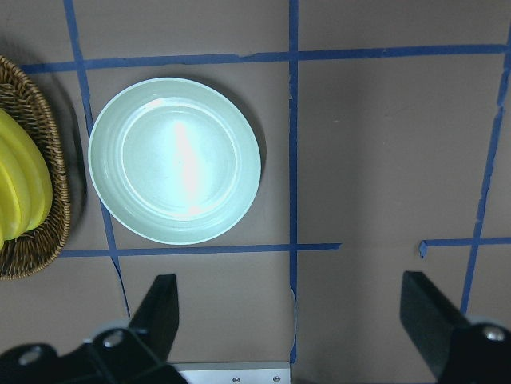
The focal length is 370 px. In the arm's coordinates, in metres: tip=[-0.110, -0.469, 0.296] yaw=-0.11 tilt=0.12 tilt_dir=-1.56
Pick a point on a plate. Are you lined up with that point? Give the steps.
Plate: pixel (174, 158)
Where the gripper would land: (272, 143)
Offset right in the image ≈ -0.117 m
Offset up in the image ≈ -0.014 m
Image right, in the arm's axes = (cos(yaw), sin(yaw)) = (cos(-0.11), sin(-0.11)) = (0.994, -0.110)
Image up, in the arm's axes = (-sin(yaw), cos(yaw)) = (0.110, 0.994)
Move = offset right × image right + offset up × image up = -0.117 × (0.994, -0.110) + (-0.014) × (0.110, 0.994) = (-0.118, -0.001) m
New position = tip + move = (-0.110, -0.469) + (-0.118, -0.001) = (-0.228, -0.470) m
Distance to move = √((-0.118)² + (-0.001)²) = 0.118 m
Lined up (within 0.02 m)? 0.118 ≥ 0.02, so no
